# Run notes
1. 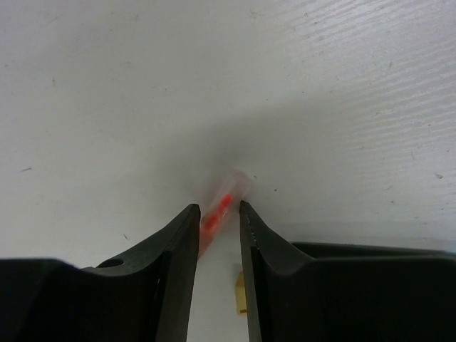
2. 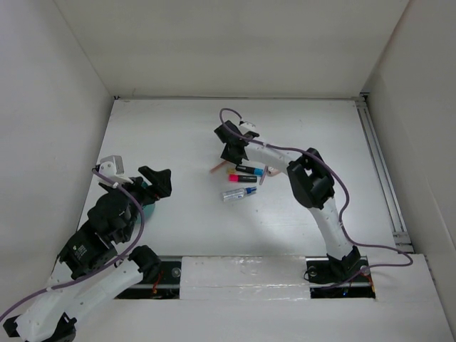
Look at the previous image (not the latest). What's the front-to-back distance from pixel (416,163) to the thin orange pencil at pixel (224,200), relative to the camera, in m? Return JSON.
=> {"value_m": 0.031}
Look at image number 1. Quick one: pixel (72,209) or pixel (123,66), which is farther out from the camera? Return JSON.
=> {"value": "pixel (72,209)"}
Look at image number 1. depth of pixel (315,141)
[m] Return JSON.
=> {"value_m": 0.132}
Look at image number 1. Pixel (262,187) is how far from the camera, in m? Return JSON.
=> {"value_m": 0.146}
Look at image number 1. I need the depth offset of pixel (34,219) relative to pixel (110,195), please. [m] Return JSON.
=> {"value_m": 0.027}
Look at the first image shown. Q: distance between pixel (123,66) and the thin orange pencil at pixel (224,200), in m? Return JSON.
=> {"value_m": 0.089}
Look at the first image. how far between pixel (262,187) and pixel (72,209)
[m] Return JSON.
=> {"value_m": 0.130}
